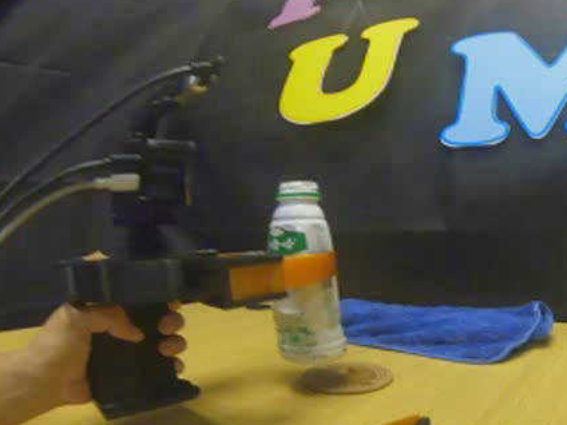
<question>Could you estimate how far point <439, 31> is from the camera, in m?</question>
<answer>Point <439, 31> sits about 0.703 metres away.</answer>
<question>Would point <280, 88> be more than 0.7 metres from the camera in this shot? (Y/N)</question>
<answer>Y</answer>
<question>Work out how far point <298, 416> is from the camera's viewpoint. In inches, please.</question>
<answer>I'd estimate 12.0 inches.</answer>
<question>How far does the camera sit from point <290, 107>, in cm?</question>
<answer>95.0 centimetres, roughly.</answer>
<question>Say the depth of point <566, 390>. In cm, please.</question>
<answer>It's 25.9 centimetres away.</answer>
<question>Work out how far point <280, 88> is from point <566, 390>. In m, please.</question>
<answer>Somewhere around 0.926 metres.</answer>
